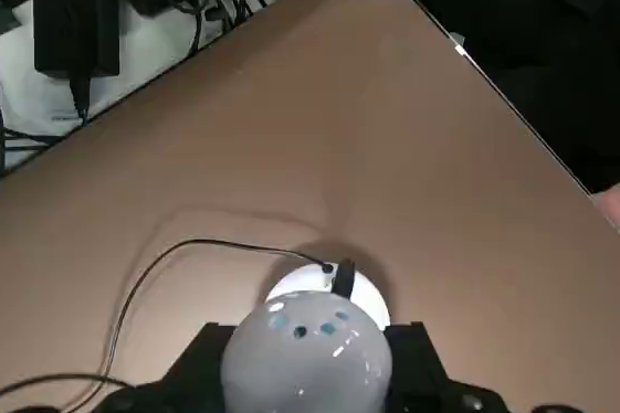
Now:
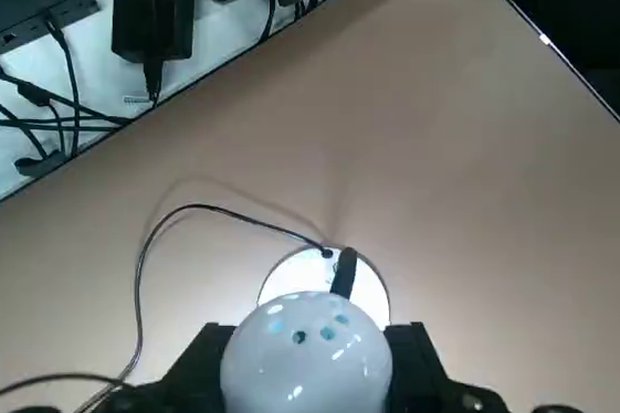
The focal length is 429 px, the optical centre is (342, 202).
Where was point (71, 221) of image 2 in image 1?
[1, 241]
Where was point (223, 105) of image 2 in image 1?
[154, 120]
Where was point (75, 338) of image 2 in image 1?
[12, 356]
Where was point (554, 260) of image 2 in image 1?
[469, 253]
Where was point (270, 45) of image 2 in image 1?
[198, 60]
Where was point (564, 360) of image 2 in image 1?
[478, 342]
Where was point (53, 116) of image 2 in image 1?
out of view
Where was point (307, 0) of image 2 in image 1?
[234, 15]
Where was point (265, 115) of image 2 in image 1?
[196, 129]
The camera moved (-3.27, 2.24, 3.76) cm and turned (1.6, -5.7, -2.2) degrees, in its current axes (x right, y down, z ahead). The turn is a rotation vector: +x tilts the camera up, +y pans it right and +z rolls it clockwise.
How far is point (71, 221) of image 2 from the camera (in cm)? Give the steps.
Same point in image 1: (1, 241)
Lens distortion: small
Corrected for the turn = (1, 241) rotated by (-1.6, 5.7, 2.2) degrees = (64, 239)
Disparity in y = 239 − 221 = 18 px
Pixels from centre = 239 − 202 = 37 px
Depth = (focal length × move down − pixels from centre × move ahead) / disparity = (429 × 2.24 − 37 × 3.76) / 18 = (960.96 − 139.12) / 18 = 821.84 / 18 = 45.7 cm
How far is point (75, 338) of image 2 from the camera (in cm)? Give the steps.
Same point in image 1: (12, 356)
Lens distortion: small
Corrected for the turn = (12, 356) rotated by (-1.6, 5.7, 2.2) degrees = (67, 347)
Disparity in y = 347 − 338 = 9 px, too small to triangulate
Estimated depth ≈ 42.1 cm
